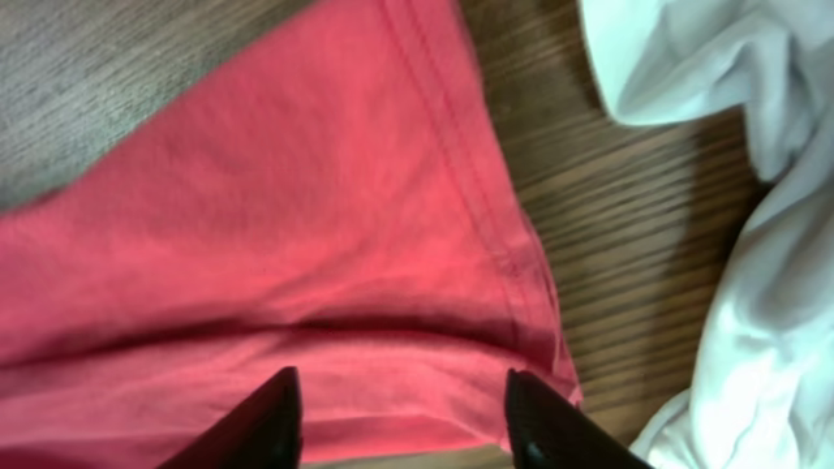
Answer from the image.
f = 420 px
<question>Would a 0.74 inches advance of the TCP along its approach vector fall short of the white cloth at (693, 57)?</question>
<answer>yes</answer>
<question>Does the end effector need a leftward or rightward shift to align with the red fabric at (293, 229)?</question>
<answer>left</answer>
<question>what's the side-to-side gap from the fingers to the white cloth</question>
<answer>right 2.8 inches</answer>
<question>How far does the hand have to reach forward to get level with the red fabric?</question>
<answer>2.6 inches</answer>
<question>in gripper frame, up/down to the white cloth?</question>
<answer>up 2.7 inches</answer>
